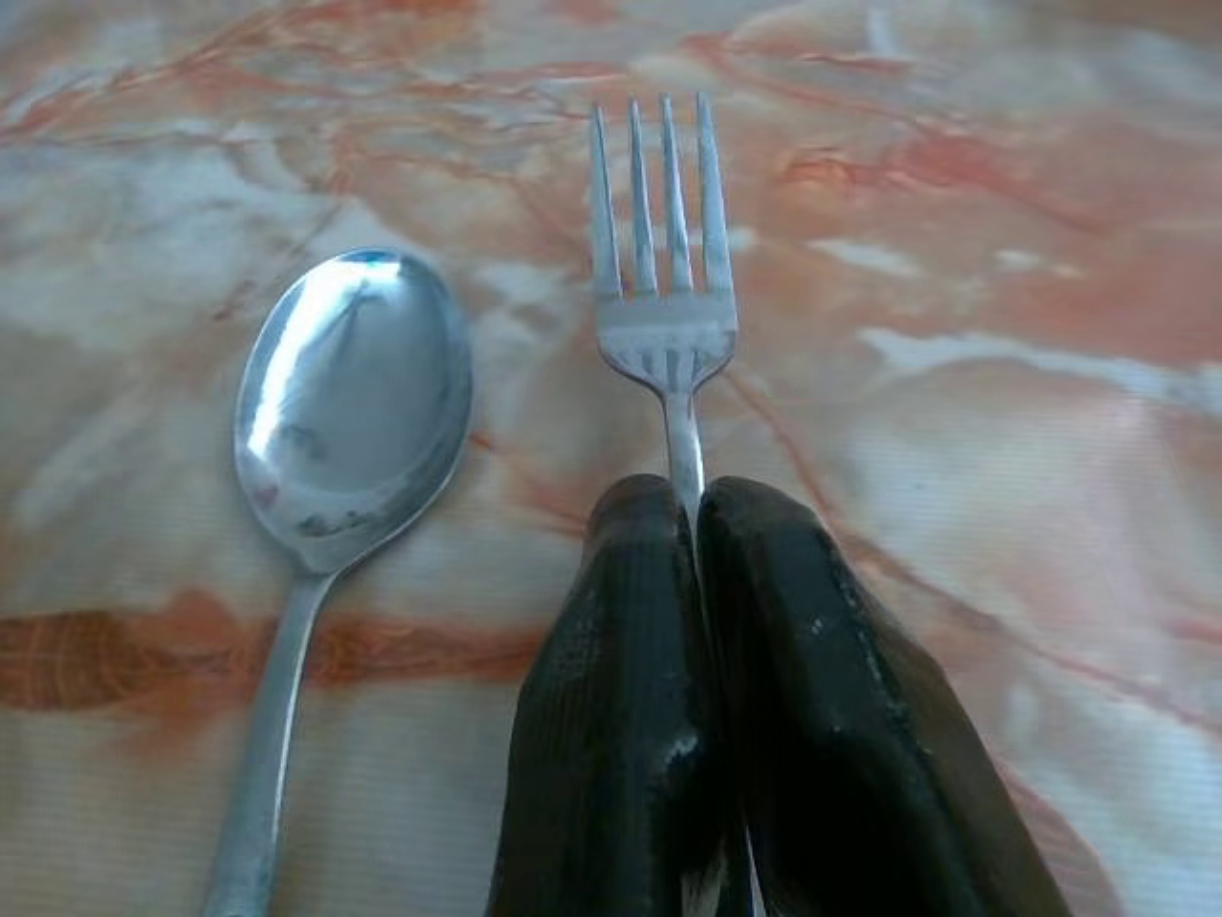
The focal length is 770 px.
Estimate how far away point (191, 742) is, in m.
0.110
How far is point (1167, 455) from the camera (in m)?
0.134
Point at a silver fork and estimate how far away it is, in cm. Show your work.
Position in the image: (669, 339)
Edges: (597, 319), (736, 310)
Size in the image = √((736 − 597)² + (319 − 310)²) = 139 px
Actual size ≈ 2.6 cm
Depth = focal length × actual size ÷ size in the image = 770 × 2.6 ÷ 139 = 14.4 cm
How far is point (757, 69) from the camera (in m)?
0.224
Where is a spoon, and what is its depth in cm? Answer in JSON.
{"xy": [354, 396], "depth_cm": 13.1}
